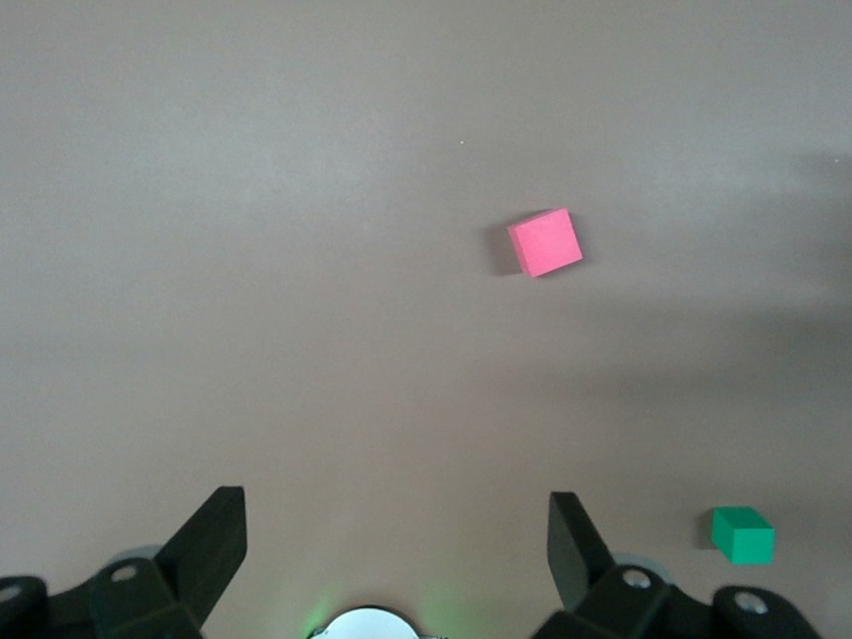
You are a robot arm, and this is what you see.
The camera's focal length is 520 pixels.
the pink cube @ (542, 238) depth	56.2 cm
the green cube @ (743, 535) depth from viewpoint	63.3 cm
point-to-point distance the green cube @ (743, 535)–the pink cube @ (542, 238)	44.9 cm
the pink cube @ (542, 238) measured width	6.4 cm
